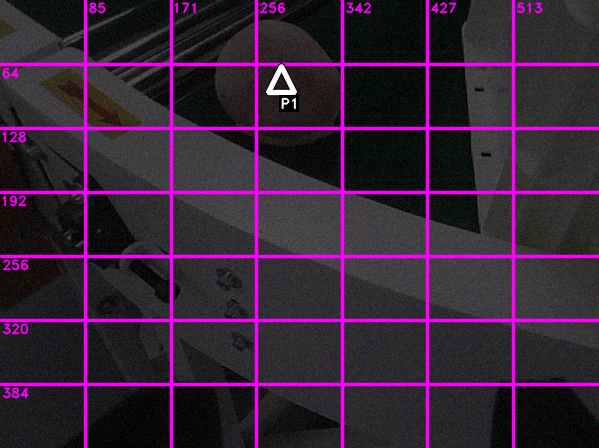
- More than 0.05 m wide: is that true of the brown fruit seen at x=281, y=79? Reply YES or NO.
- YES
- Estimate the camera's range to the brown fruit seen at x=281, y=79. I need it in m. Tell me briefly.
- The depth of the brown fruit seen at x=281, y=79 is 0.412 m.
